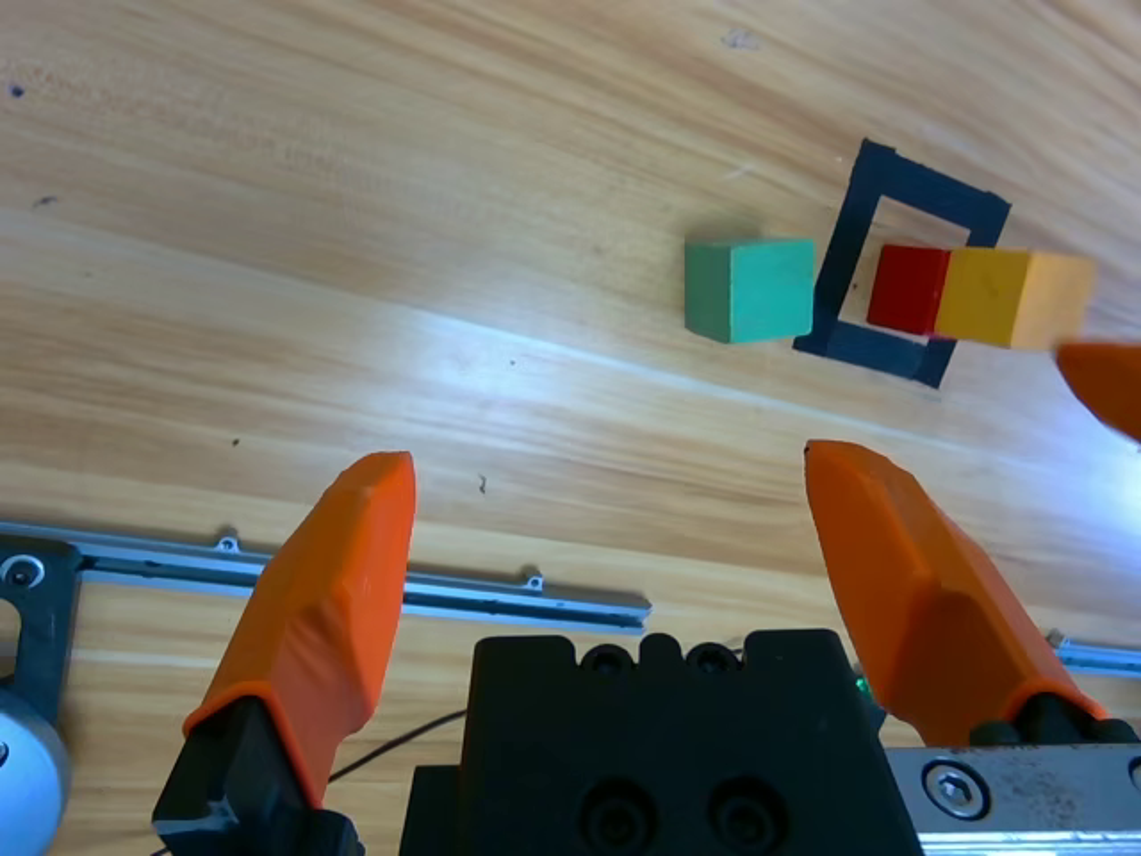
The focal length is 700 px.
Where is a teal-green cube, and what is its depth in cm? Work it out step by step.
Location: (746, 286)
Edges: (685, 291), (812, 291)
Apparent span = 812 − 685 = 127 px
Real span ≈ 5.4 cm
Distance = focal length × real span / apparent span = 700 × 5.4 / 127 = 29.8 cm
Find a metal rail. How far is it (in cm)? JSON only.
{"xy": [220, 569], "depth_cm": 28.4}
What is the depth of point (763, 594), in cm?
39.0
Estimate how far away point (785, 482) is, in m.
0.372
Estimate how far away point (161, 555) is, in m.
0.273
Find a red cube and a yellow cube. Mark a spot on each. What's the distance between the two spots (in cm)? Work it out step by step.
Red cube: at (913, 271), depth ≈ 32.8 cm
Yellow cube: at (1008, 298), depth ≈ 28.6 cm
Gap across the image ≈ 2.8 cm
Depth gap = 32.8 − 28.6 = 4.2 cm
Straight-line distance = √(gap across the image² + depth gap²) = √(2.8² + 4.2²) = 5.0 cm
